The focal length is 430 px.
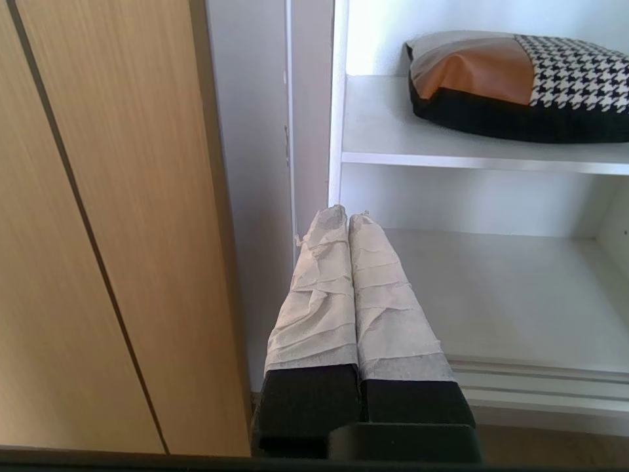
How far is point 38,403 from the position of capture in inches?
23.10

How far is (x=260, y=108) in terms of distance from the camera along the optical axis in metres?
0.493

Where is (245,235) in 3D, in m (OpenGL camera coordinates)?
(-0.095, 0.002, -0.589)

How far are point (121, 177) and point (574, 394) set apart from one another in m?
0.866

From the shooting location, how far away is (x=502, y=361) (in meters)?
0.877

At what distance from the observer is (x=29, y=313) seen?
492mm

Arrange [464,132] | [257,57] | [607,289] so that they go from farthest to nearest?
[607,289] > [464,132] > [257,57]

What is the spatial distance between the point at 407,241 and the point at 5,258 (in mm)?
957

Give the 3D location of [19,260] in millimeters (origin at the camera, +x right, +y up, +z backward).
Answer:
(-317, -26, -451)

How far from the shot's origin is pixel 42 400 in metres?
0.583

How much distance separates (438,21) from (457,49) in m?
0.358

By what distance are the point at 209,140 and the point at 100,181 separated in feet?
0.372

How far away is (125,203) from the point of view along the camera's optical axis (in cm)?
42.2

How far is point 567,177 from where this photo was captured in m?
1.140

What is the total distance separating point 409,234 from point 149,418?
2.786 ft

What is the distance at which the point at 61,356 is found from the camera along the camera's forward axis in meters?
0.533

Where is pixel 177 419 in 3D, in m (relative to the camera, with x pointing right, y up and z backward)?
(-0.201, -0.269, -0.621)

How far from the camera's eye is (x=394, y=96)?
89.2 cm

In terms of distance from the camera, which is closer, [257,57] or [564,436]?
[257,57]

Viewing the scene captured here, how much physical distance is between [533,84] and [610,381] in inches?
23.73

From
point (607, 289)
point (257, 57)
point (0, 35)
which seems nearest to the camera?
point (0, 35)

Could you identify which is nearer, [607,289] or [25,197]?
[25,197]
